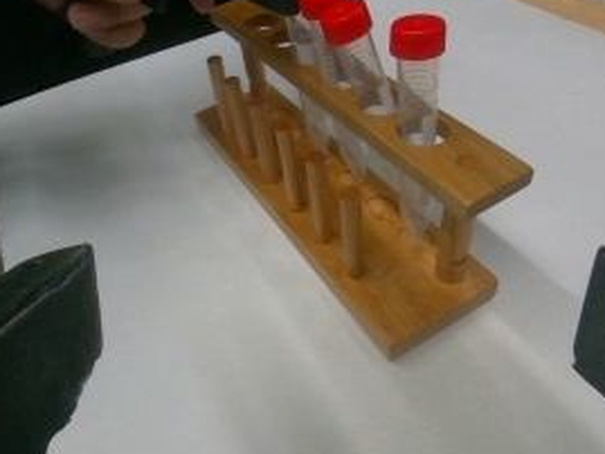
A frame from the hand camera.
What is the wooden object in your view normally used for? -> Holding test tubes
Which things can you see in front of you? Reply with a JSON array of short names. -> ["wooden rack", "clear plastic tubes", "red caps", "white tabletop", "hand", "gripper jaws"]
How far is the rack near column 446, row 167 to pixel column 113, row 309? -> ~19.3 cm
If I'm looking through this camera, how far away is the rack near column 446, row 167? -> ~19.9 cm
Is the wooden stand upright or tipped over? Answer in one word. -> Upright
At what distance from the camera does pixel column 34, row 297 appear? -> ~6.7 cm
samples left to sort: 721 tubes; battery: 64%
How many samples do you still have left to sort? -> I still have 721 tubes left to sort.
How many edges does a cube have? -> Twelve edges
